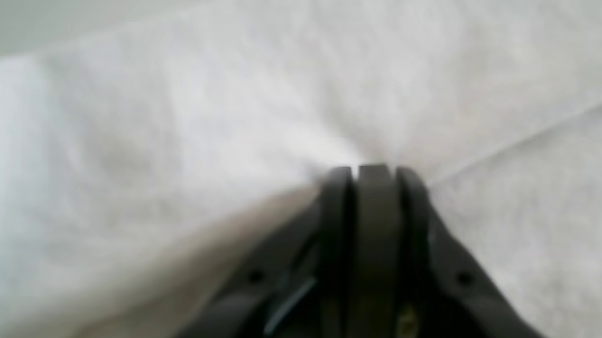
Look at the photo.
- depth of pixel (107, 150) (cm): 13.7
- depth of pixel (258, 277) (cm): 8.7
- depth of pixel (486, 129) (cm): 12.8
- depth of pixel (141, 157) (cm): 13.5
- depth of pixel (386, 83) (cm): 14.0
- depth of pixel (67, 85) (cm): 14.3
